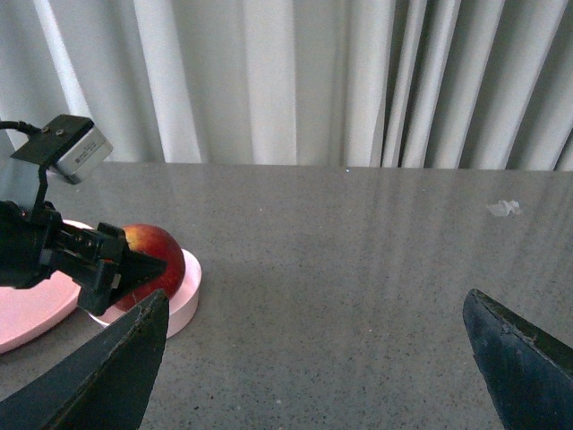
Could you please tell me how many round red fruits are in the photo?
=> Just one.
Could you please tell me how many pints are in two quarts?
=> Four pints.
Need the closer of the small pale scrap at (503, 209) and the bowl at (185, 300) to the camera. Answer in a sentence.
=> That's the bowl.
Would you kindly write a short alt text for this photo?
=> A black robotic gripper reaches toward a red fruit in a pink bowl on a grey table, with a pale curtain behind.
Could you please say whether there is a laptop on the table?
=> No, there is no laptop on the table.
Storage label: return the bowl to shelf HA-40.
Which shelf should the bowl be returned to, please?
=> Shelf HA-40.
